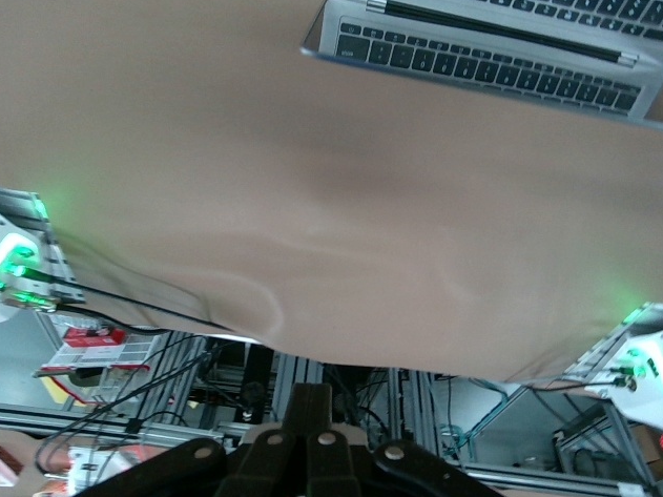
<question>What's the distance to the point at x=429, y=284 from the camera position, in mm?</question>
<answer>About 565 millimeters from the camera.</answer>
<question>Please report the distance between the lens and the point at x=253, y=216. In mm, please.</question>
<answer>It's 500 millimeters away.</answer>
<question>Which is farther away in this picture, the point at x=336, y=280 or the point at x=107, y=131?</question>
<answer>It's the point at x=336, y=280.</answer>
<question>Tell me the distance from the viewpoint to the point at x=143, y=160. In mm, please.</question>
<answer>That's 454 millimeters.</answer>
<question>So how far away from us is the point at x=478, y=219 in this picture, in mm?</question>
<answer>About 481 millimeters from the camera.</answer>
